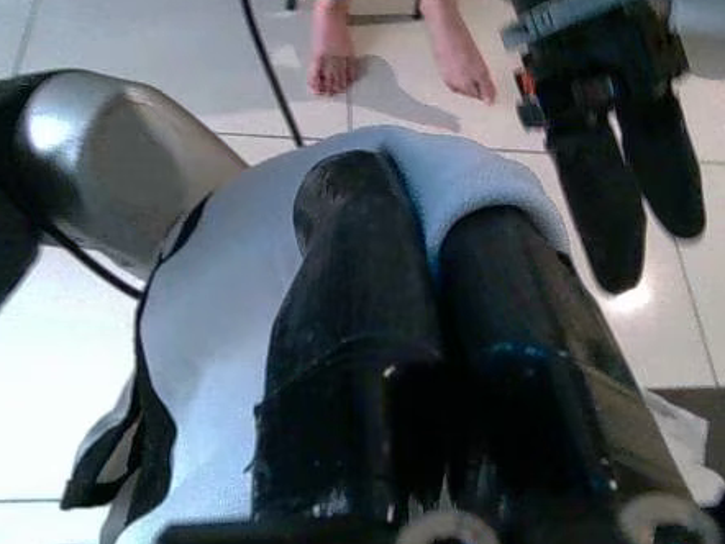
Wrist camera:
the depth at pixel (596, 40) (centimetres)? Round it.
23 centimetres
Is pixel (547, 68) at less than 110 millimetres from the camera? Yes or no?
no
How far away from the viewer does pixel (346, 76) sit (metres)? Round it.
1.15 metres
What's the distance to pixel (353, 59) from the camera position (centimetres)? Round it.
117 centimetres
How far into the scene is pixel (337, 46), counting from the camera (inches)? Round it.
45 inches
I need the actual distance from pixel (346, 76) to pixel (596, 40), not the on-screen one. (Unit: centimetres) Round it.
96 centimetres
